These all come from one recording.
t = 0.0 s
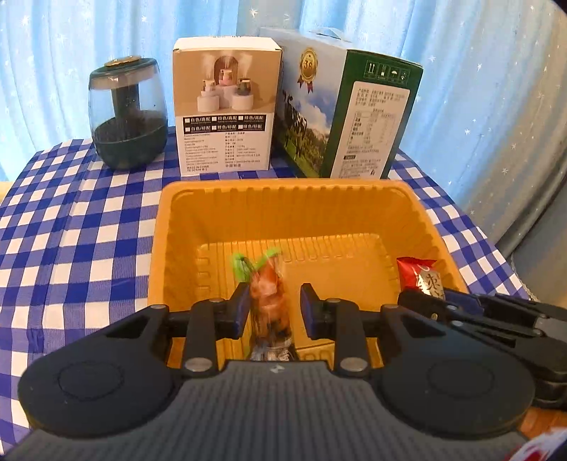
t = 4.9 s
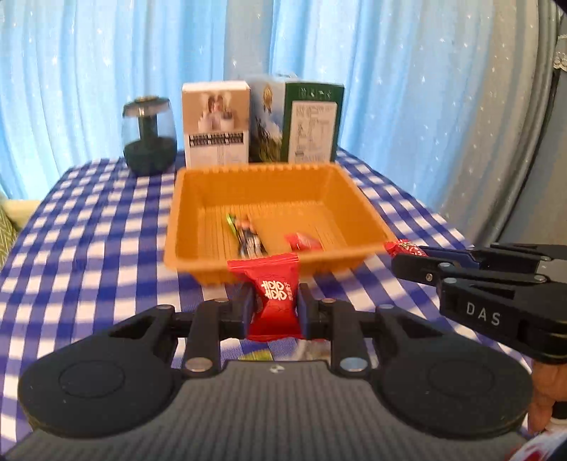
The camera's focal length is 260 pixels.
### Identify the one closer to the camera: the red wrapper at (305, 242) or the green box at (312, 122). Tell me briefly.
The red wrapper, by the look of it.

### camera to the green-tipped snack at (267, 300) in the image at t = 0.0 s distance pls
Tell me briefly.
142 mm, roughly.

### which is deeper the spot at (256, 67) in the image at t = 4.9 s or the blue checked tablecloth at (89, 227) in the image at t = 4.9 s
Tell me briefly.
The spot at (256, 67) in the image at t = 4.9 s, it's more distant.

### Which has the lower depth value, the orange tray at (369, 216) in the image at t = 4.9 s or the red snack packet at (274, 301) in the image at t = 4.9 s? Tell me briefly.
The red snack packet is the nearer one.

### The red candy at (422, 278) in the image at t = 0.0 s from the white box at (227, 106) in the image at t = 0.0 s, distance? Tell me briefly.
roughly 293 mm

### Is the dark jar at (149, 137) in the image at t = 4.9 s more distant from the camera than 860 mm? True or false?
false

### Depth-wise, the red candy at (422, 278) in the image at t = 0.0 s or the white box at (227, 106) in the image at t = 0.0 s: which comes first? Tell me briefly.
The red candy sits closer.

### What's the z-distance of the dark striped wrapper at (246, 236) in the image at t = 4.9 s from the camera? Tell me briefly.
Somewhere near 352 mm.

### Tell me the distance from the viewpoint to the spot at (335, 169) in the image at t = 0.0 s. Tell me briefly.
The spot at (335, 169) in the image at t = 0.0 s sits about 333 mm away.

